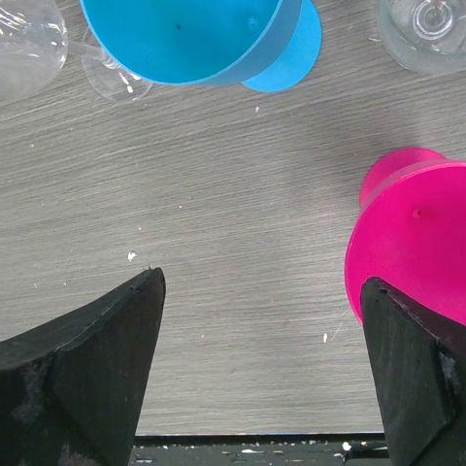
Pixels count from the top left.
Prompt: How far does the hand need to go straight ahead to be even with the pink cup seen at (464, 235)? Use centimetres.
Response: about 2.0 cm

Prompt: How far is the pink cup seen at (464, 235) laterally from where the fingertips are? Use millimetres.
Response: 78 mm to the right

